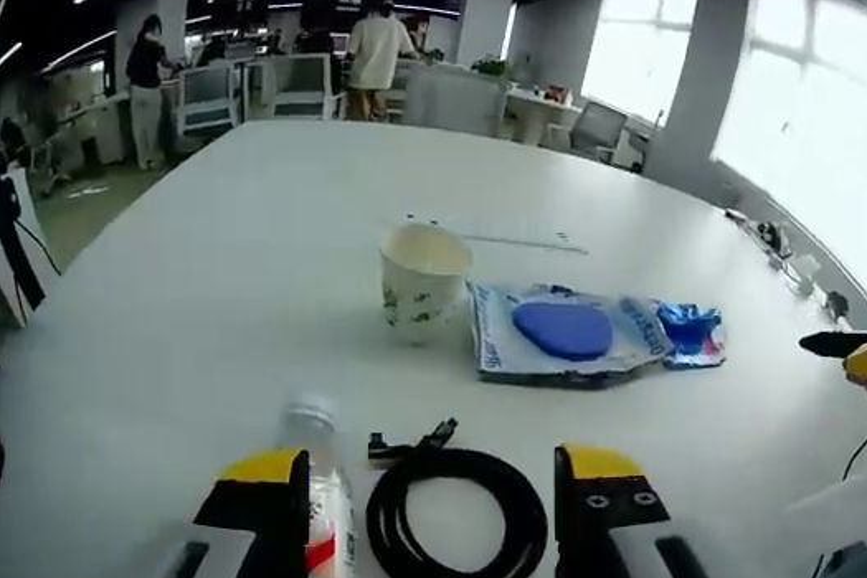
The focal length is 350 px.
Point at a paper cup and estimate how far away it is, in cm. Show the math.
Location: (430, 251)
Edge pixels: (426, 225), (426, 342)
Size in the image = 342 - 225 = 117 px
Actual size ≈ 9.5 cm
Depth = focal length * actual size / size in the image = 350 * 9.5 / 117 = 28.4 cm
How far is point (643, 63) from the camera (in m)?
2.41
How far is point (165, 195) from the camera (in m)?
0.44
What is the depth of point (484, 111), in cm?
140.1
